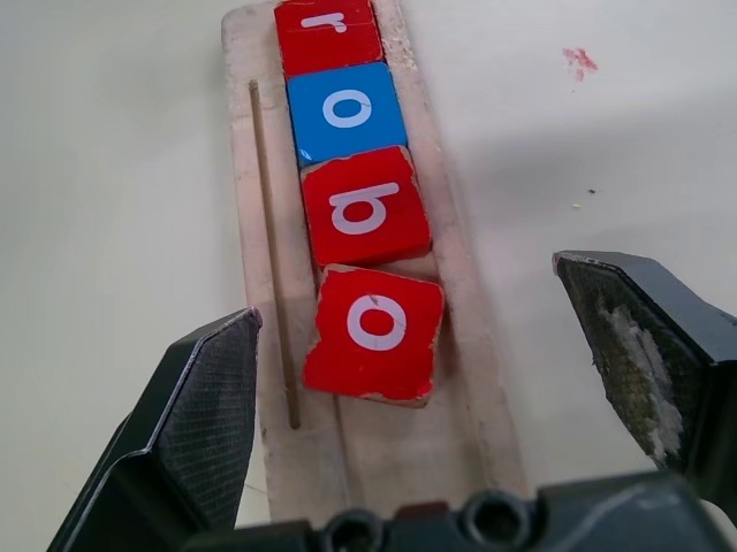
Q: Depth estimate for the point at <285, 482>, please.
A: ~10.5 cm.
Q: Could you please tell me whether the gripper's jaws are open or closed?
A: They are open.
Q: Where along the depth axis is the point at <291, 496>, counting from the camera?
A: ~10.4 cm.
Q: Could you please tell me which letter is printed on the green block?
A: There is no green block; the blocks in view are red or blue, and the blue one shows the letter "o".
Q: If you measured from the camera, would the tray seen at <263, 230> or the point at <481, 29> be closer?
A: The tray seen at <263, 230>.
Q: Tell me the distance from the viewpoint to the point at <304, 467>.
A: ~10.6 cm.
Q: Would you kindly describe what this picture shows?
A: A robot gripper's dark jaws are positioned around a pale, worn tray holding a row of red and blue blocks with white letters, on a light-coloured surface.
